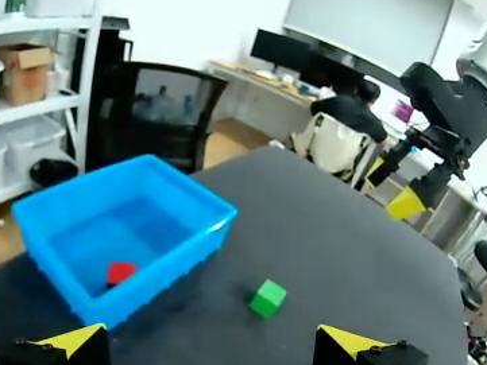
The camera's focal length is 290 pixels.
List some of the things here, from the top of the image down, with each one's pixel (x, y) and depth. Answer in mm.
1. black computer monitor: [292, 54]; 2639 mm
2. black computer monitor: [320, 70]; 2558 mm
3. black mesh office chair: [165, 112]; 1127 mm
4. white plastic storage box: [33, 140]; 1260 mm
5. white office chair: [333, 147]; 1823 mm
6. blue plastic bin: [142, 210]; 422 mm
7. red cube: [119, 272]; 289 mm
8. green cube: [269, 299]; 322 mm

